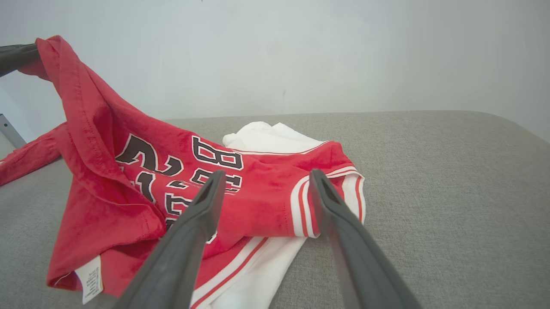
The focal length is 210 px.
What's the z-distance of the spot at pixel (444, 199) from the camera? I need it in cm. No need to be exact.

It's about 21 centimetres away.

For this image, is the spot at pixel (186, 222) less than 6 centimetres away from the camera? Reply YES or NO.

NO

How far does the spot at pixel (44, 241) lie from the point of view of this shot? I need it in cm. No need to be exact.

23 centimetres, roughly.

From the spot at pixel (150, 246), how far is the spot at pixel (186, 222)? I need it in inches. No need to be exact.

Straight line: 6 inches.

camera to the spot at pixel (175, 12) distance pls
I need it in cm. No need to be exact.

I'd say 52 centimetres.

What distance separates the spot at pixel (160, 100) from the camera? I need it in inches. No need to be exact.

Estimated at 26 inches.

